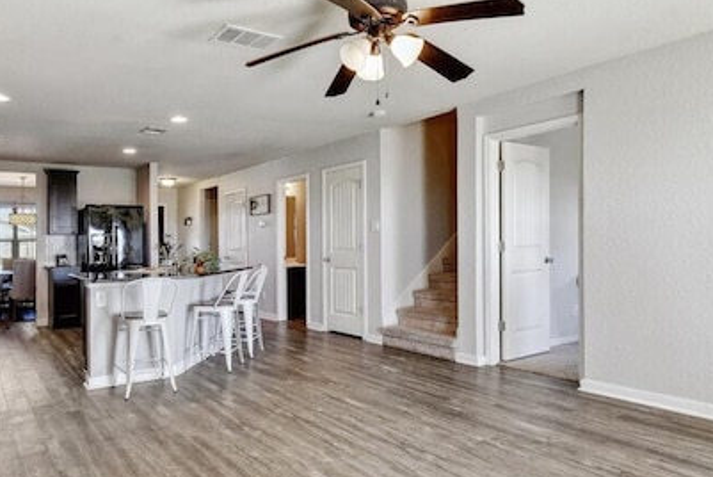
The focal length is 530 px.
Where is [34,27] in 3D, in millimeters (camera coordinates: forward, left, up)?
(2962, 1924, 1264)

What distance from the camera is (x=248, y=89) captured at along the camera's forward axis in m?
4.47

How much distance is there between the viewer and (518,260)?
216 inches

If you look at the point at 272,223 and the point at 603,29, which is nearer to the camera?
the point at 603,29

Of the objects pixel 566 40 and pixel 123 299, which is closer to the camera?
pixel 566 40

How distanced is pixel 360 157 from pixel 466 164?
65.2 inches

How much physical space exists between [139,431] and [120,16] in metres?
2.55

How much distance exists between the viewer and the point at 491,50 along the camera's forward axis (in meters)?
3.87

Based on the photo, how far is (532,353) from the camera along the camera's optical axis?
575 cm

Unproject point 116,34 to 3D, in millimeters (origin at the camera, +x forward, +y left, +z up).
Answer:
(3158, 1497, 1271)

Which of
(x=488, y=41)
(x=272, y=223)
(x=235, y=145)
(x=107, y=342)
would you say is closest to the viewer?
(x=488, y=41)

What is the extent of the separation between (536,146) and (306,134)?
251cm

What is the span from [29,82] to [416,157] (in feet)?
14.1

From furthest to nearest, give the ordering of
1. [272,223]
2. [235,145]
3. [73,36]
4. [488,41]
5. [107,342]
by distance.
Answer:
[272,223] > [235,145] > [107,342] > [488,41] > [73,36]

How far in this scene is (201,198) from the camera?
34.8ft

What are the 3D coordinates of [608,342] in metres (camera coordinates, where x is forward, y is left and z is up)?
(4.37, -1.87, -0.79)

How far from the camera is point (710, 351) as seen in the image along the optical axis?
12.7 feet

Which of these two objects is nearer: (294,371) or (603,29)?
(603,29)

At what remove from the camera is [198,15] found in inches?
117

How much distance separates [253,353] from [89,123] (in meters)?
3.01

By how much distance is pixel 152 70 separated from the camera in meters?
3.84

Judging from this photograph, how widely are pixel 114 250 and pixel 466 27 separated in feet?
21.3

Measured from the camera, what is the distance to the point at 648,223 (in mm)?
4140
